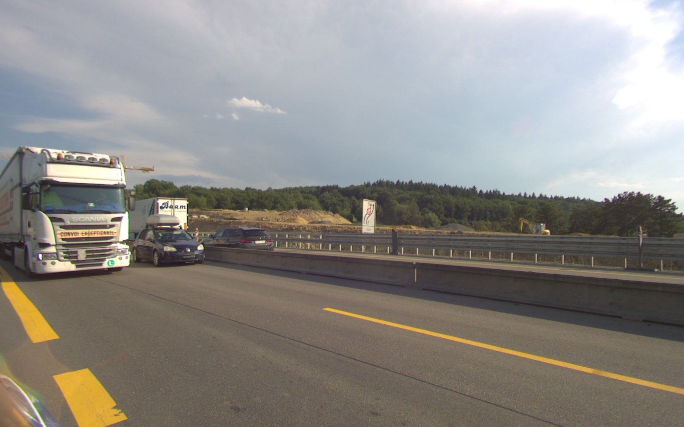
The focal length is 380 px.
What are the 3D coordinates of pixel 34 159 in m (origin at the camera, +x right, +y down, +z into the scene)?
(-9.92, -1.71, 12.27)

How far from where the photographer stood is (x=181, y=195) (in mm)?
31879

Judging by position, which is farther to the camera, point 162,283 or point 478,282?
point 162,283

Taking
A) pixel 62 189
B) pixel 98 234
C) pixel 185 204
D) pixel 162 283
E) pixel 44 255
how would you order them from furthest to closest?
pixel 185 204 → pixel 62 189 → pixel 98 234 → pixel 44 255 → pixel 162 283

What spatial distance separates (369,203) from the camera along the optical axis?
23.7m

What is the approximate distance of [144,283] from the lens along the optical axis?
32.7ft

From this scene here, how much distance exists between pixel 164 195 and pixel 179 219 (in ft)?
7.39

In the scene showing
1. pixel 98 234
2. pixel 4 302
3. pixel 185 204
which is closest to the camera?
pixel 4 302

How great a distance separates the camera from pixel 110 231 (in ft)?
38.9

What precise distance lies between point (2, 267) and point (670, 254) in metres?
24.2

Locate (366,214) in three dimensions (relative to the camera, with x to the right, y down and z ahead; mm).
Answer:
(1493, 90, 23550)

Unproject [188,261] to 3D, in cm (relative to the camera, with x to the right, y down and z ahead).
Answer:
(-635, 195, 1580)

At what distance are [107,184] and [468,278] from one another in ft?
35.7

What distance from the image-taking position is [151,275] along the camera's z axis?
38.6ft

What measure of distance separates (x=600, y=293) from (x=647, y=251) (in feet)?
30.3

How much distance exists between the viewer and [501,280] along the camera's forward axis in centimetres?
739

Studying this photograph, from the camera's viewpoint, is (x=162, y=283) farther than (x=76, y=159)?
No

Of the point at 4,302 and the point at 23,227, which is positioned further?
the point at 23,227

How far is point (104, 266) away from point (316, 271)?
6.54 metres

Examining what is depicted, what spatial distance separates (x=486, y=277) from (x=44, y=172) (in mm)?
12053

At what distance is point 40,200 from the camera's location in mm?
10871

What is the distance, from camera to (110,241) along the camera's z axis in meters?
11.8

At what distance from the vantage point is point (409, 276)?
29.5 feet
